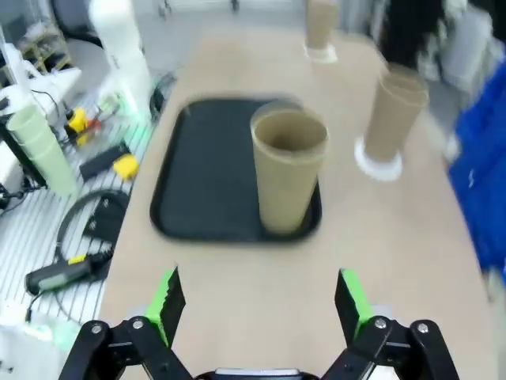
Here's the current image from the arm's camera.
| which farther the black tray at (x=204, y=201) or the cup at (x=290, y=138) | the black tray |
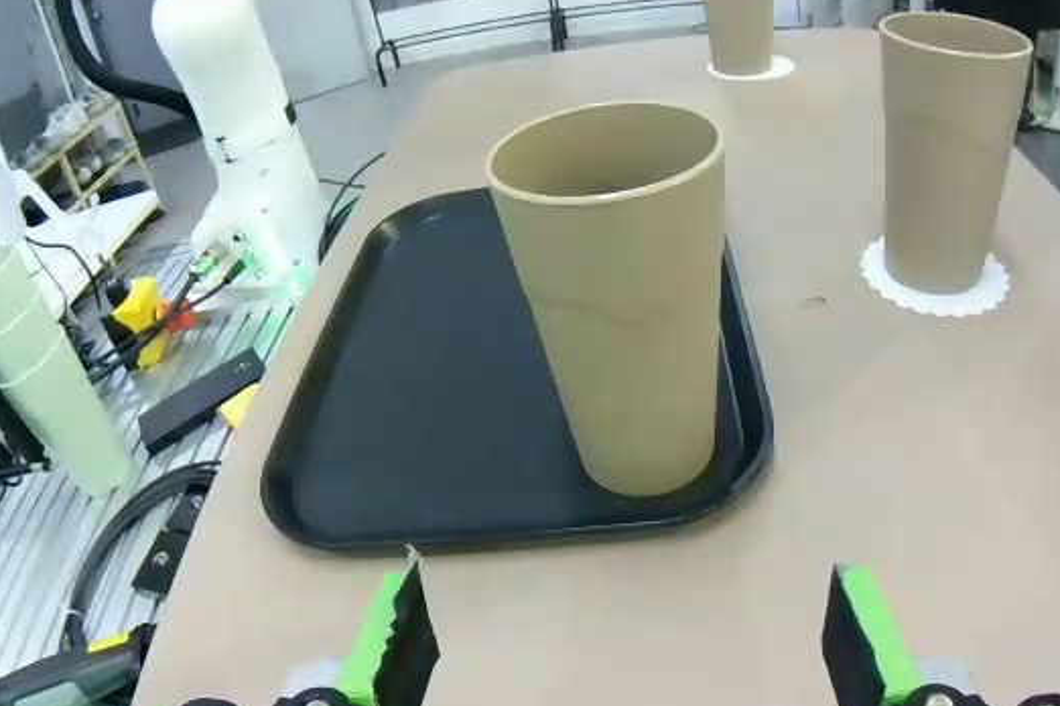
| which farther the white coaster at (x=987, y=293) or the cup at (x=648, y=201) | the white coaster |
